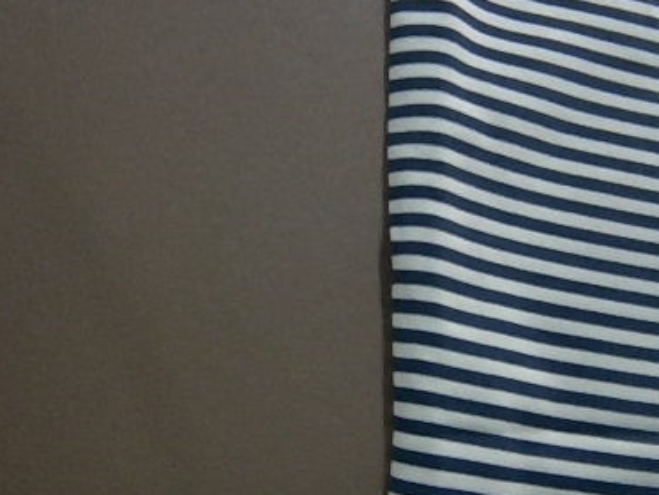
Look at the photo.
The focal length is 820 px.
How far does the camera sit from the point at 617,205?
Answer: 19.7 centimetres.
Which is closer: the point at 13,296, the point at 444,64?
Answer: The point at 13,296.
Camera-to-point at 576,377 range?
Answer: 18.7 centimetres.
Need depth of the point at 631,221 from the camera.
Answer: 19.7 centimetres.
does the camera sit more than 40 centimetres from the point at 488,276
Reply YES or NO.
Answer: NO.
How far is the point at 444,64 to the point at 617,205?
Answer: 5.3 centimetres.
